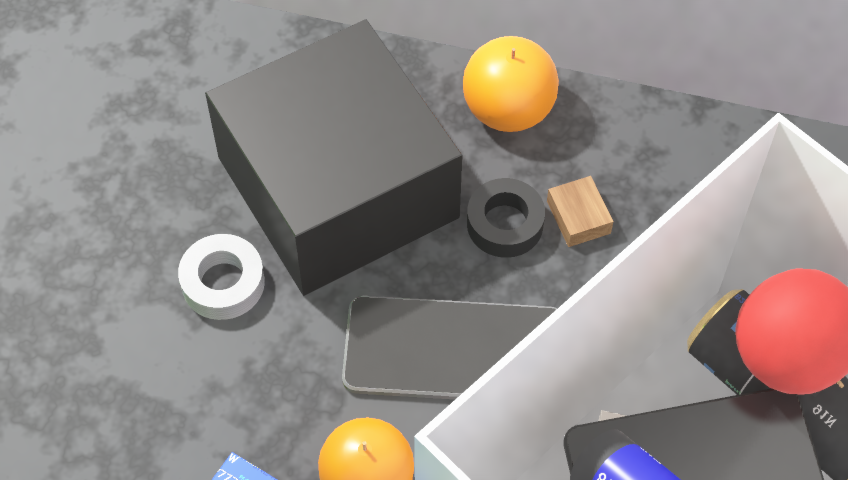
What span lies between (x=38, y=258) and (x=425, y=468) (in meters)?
0.412

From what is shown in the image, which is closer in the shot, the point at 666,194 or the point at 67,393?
the point at 67,393

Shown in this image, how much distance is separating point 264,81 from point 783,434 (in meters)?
0.435

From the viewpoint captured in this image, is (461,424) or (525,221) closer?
(461,424)

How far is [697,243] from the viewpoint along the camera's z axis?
3.204 ft

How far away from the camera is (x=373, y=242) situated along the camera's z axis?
3.625 feet

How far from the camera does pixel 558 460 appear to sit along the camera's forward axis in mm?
1049

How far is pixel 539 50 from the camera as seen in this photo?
3.771 feet

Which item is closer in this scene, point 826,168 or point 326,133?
point 826,168

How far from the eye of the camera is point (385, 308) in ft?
3.610

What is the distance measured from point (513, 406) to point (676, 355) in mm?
215

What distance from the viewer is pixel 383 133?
1.080 metres

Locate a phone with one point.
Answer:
(429, 343)

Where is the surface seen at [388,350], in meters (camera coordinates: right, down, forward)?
(-0.025, 0.077, 1.084)

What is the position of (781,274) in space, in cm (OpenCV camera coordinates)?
(21.1, 2.0, 91.7)

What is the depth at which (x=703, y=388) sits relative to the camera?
3.530 feet

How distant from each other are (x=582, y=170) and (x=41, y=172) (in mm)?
406

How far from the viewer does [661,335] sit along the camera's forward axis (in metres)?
1.073
